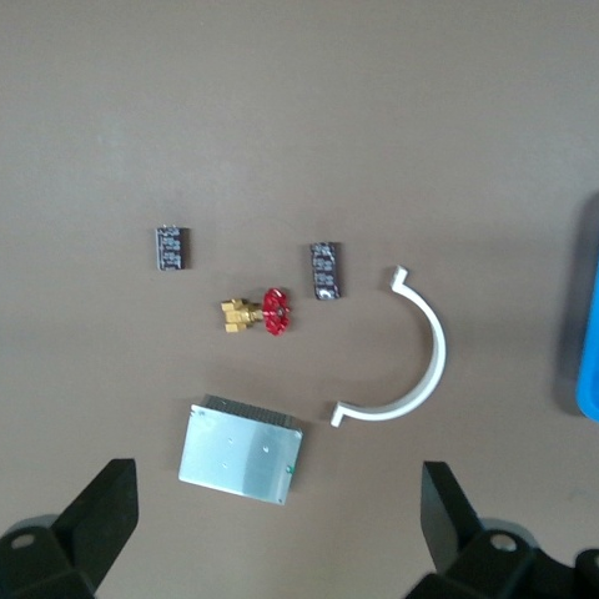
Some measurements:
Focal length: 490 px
<question>What's the forward offset of the silver box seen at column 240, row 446 from the fingertips along the tool axis? Answer in a sentence.</question>
<answer>I'd say 380 millimeters.</answer>
<question>How far is it, along the gripper's heading, from the fingertips to the white curved clamp? Answer in a sentence.</question>
<answer>The white curved clamp is 383 millimeters ahead.</answer>
<question>Could you tell me how far to the left or right the white curved clamp is from the fingers? Tell me briefly.</question>
<answer>Probably 127 millimeters right.</answer>
<question>I'm aiming for the silver box: left or right from here? Tell me briefly.</question>
<answer>Left.</answer>
